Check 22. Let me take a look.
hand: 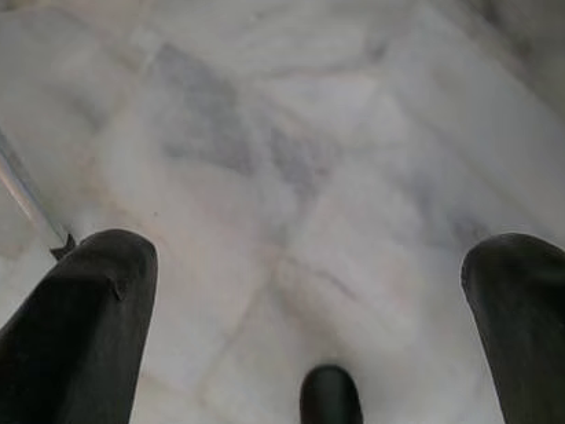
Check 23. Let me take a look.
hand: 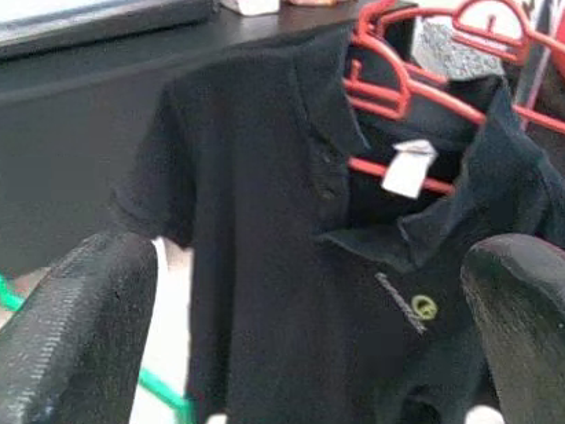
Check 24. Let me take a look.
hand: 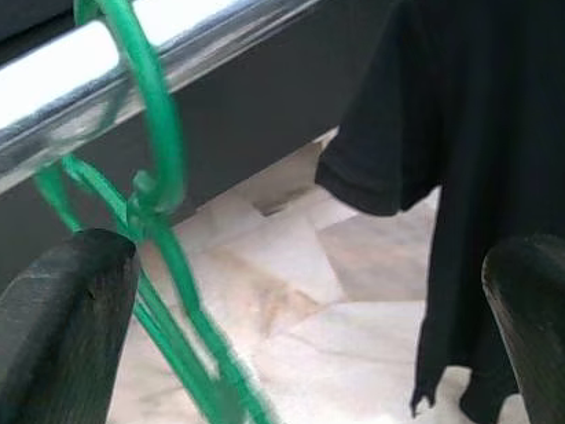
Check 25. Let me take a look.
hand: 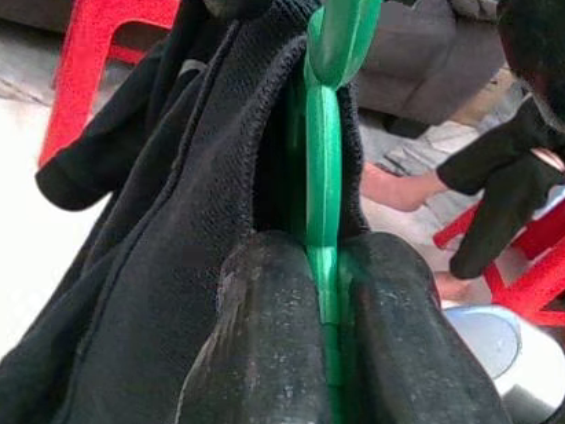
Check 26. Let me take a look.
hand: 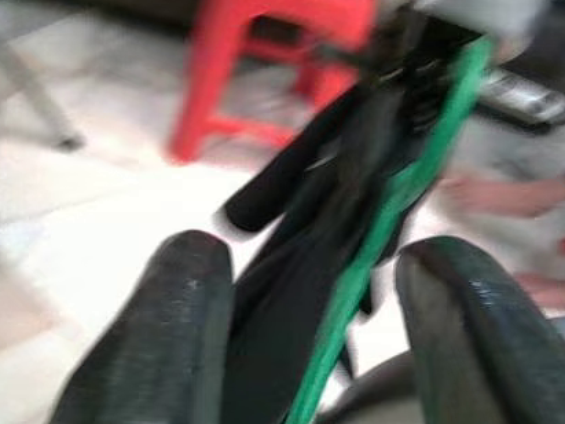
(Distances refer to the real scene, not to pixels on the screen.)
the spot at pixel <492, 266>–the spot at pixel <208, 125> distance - 1051 mm
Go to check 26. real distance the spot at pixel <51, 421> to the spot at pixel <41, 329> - 886 mm
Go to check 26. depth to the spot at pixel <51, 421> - 65 mm
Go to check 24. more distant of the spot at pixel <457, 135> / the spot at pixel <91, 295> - the spot at pixel <457, 135>
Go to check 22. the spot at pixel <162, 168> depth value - 666 mm
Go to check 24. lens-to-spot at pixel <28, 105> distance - 117 mm
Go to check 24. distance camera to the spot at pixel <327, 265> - 1064 mm
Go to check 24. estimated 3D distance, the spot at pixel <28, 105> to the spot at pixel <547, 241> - 104 mm
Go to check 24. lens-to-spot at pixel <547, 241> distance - 91 mm
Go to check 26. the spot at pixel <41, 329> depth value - 863 mm
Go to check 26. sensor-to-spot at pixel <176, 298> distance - 73 mm
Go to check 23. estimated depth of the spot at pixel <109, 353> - 73 mm
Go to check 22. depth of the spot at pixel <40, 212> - 599 mm
